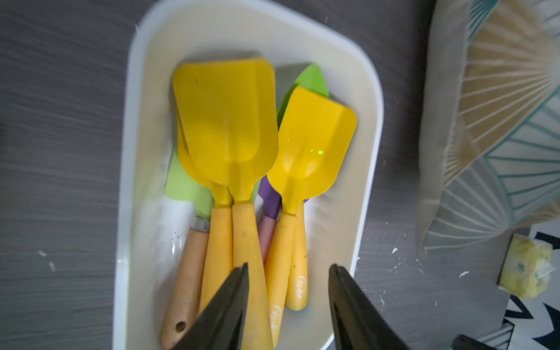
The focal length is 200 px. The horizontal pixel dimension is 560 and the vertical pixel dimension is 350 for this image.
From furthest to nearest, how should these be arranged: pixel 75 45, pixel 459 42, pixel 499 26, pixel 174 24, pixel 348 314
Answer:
pixel 459 42, pixel 499 26, pixel 75 45, pixel 174 24, pixel 348 314

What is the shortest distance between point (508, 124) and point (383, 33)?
145mm

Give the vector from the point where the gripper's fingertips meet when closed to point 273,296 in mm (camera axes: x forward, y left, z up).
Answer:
(58, 8, -43)

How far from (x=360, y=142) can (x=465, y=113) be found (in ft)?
0.325

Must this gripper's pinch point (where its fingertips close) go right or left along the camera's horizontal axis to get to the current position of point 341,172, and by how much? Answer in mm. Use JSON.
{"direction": "right", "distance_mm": 54}

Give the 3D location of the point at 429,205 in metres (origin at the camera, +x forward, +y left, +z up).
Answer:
(0.191, -0.142, -0.033)

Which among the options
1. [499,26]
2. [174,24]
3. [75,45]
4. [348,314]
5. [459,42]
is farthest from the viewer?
[459,42]

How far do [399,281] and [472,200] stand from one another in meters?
0.189

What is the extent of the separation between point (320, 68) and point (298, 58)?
19 mm

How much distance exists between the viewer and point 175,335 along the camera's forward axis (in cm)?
14.4

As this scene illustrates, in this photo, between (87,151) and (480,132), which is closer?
(87,151)

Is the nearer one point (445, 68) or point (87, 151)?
point (87, 151)

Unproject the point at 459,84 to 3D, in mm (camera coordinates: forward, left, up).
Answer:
(180, -161, 74)

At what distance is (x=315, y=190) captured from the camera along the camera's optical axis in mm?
176

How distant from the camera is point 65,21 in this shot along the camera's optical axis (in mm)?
123

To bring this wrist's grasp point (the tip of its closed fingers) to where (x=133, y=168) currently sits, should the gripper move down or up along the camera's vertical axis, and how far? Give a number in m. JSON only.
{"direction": "up", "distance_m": 0.051}

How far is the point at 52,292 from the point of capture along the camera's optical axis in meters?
0.139

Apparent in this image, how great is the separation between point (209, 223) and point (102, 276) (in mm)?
87

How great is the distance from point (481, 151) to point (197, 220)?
9.66 inches

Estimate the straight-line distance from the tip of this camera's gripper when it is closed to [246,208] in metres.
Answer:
0.063

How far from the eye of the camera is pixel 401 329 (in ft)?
1.053

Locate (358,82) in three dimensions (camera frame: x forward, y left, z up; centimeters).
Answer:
(15.5, -5.9, 6.5)

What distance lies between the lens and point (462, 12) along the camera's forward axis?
0.176m

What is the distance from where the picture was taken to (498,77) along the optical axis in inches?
6.28

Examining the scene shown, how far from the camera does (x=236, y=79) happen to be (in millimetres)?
137

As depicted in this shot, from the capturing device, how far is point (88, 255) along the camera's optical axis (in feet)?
0.473

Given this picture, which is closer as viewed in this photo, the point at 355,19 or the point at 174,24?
the point at 174,24
